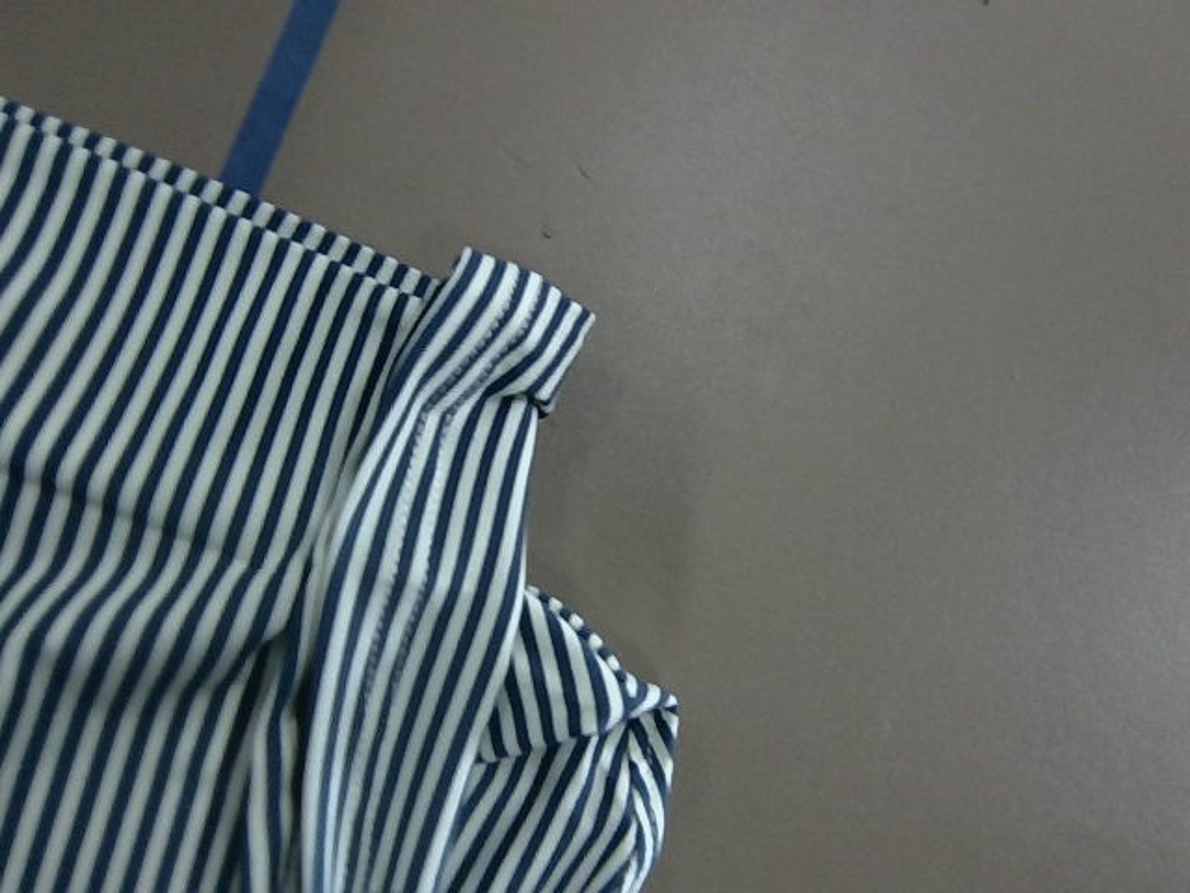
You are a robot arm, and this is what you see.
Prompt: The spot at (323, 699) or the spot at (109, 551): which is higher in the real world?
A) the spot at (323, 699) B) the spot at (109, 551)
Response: A)

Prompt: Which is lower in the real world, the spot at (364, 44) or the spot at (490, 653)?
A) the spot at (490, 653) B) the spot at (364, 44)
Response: B)

